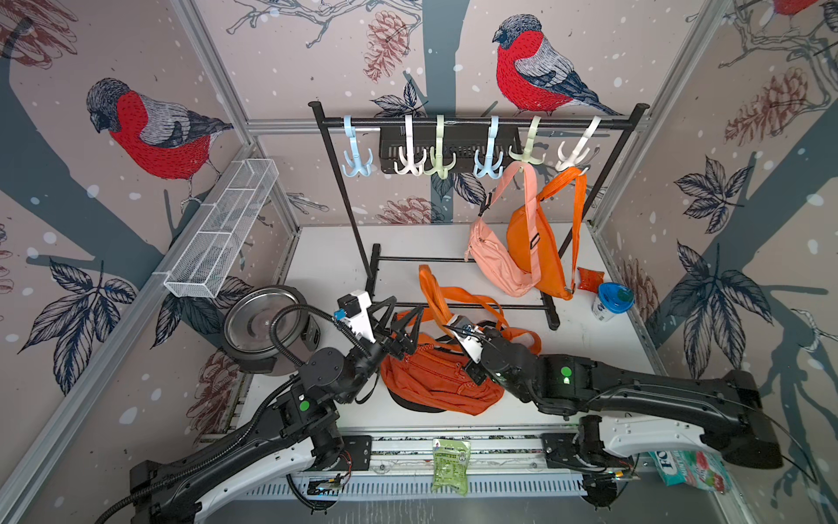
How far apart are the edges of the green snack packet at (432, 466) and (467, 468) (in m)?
0.080
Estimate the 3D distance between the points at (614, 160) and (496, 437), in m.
0.697
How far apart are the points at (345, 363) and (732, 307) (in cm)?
80.3
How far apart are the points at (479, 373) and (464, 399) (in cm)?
19.8
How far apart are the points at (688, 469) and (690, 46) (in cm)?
98.9
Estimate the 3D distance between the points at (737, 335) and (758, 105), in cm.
46.1
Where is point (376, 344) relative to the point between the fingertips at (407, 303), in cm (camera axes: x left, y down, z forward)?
5.2, 6.2, -6.7
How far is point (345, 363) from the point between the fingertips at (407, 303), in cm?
18.1
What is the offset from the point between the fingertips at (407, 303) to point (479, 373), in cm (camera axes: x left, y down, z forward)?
-13.9, 13.1, -1.8
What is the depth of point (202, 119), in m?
0.802
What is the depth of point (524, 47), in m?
0.829
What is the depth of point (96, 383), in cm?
50.3
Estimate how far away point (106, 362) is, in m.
0.521
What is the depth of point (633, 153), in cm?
101.1
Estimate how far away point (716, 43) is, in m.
0.764
